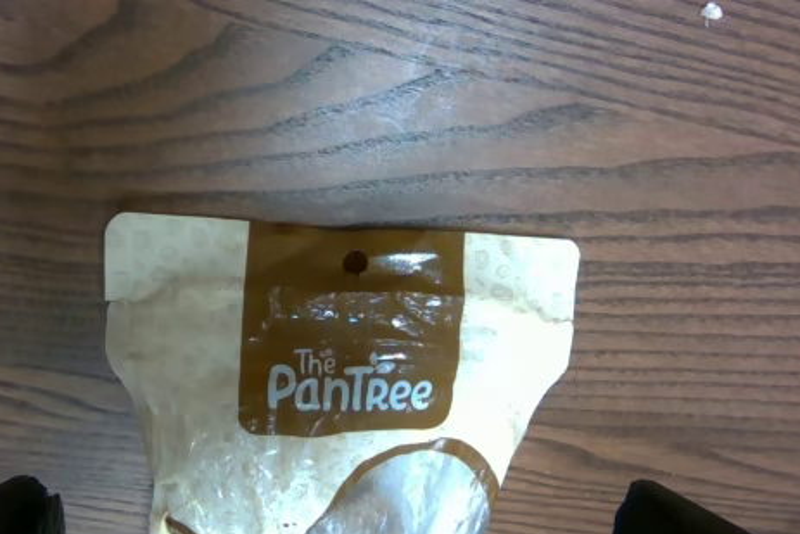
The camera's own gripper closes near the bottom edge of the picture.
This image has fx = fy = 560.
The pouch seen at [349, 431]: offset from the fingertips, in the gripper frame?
0.4 in to the right, 1.6 in down and 2.9 in forward
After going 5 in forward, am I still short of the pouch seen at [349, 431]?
no
